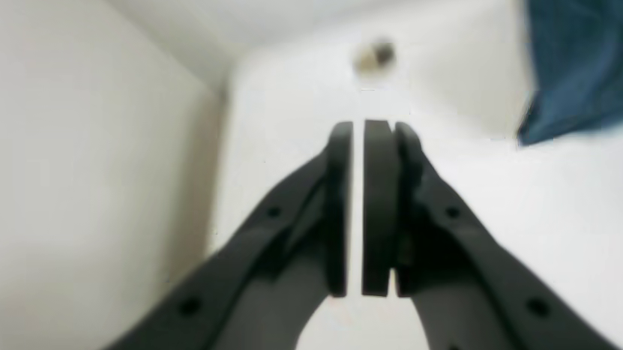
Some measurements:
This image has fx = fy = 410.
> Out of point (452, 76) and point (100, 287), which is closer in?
Point (452, 76) is closer.
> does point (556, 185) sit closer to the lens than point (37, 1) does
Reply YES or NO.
YES
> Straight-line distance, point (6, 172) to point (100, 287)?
About 171 millimetres.
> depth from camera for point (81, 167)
It's 548 millimetres away.
